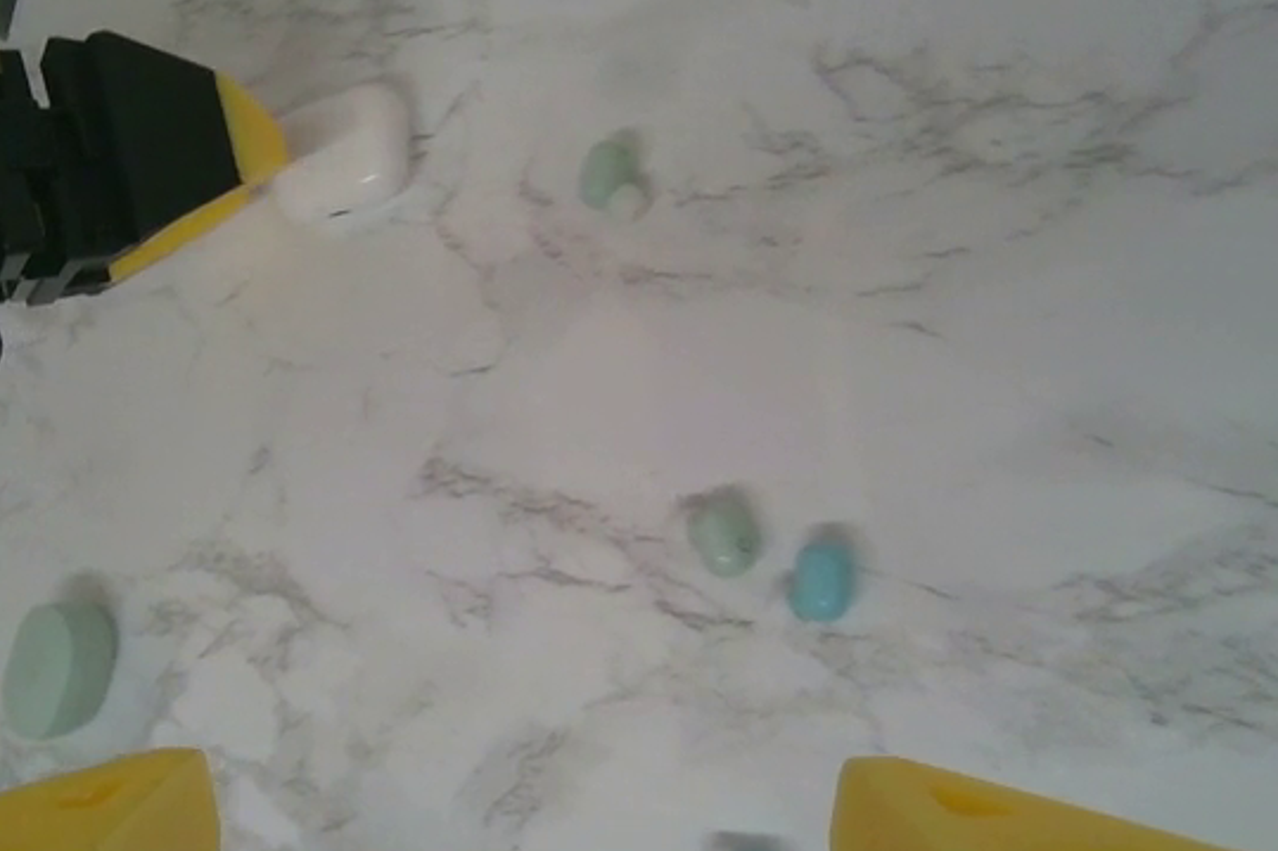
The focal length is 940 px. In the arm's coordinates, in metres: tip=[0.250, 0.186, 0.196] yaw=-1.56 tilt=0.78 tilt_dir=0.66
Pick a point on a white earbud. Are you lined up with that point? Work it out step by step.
White earbud: at (347, 141)
Where the gripper would land if lowered straight down: (879, 657)
Gap right in the image ≈ -0.167 m
Gap up in the image ≈ 0.176 m
Image right, in the arm's axes = (cos(yaw), sin(yaw)) = (cos(-1.56), sin(-1.56)) = (0.011, -1.000)
Image up, in the arm's axes = (-sin(yaw), cos(yaw)) = (1.000, 0.011)
Move = gap right × image right + gap up × image up = -0.167 × (0.011, -1.000) + 0.176 × (1.000, 0.011) = (0.174, 0.169) m
Goal = tip + move = (0.250, 0.186) + (0.174, 0.169) = (0.424, 0.355) m
Distance to move = √(0.174² + 0.169²) = 0.243 m
Lined up (within 0.02 m)? 0.243 ≥ 0.02, so no
